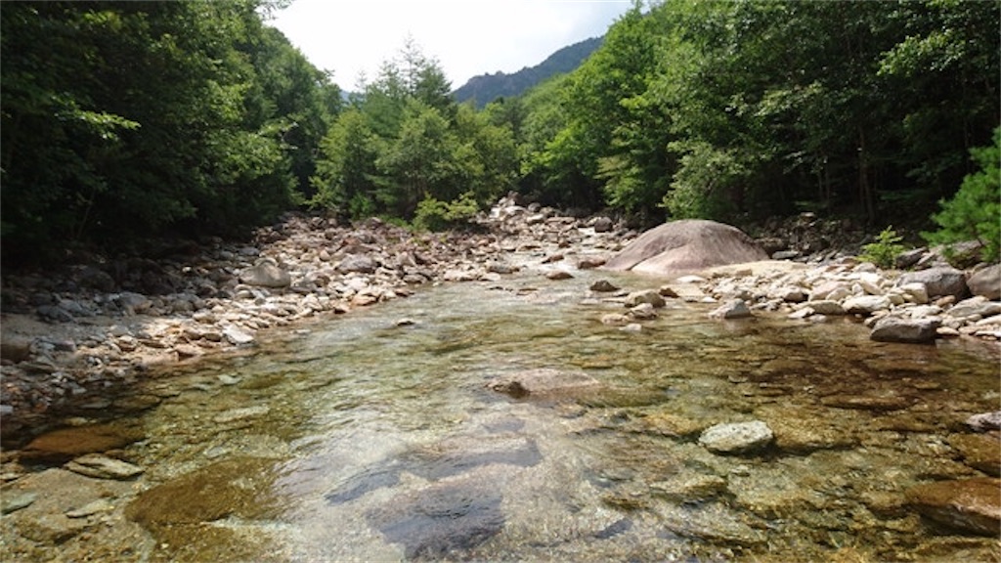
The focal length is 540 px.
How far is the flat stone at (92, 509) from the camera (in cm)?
314.8
